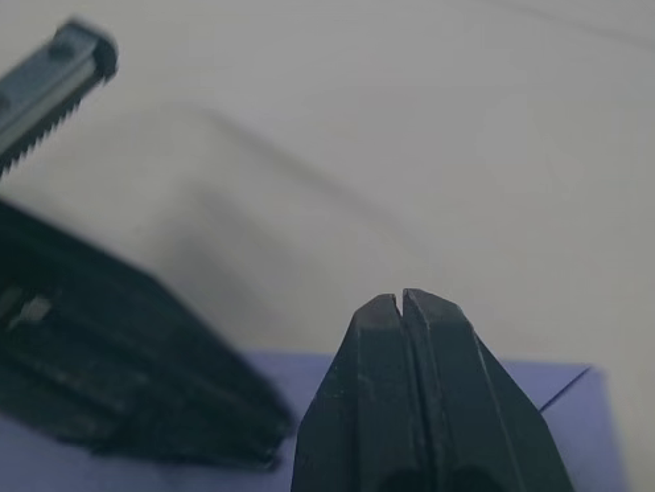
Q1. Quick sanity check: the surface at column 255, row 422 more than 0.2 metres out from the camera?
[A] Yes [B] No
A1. B

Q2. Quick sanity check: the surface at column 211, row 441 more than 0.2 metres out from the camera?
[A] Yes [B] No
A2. B

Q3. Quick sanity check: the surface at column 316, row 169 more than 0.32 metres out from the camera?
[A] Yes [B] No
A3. B

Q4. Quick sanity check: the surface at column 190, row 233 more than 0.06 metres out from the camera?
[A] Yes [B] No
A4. A

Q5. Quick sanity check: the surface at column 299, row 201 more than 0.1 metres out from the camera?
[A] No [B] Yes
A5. B

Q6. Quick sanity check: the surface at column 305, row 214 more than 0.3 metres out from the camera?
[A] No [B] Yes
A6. A

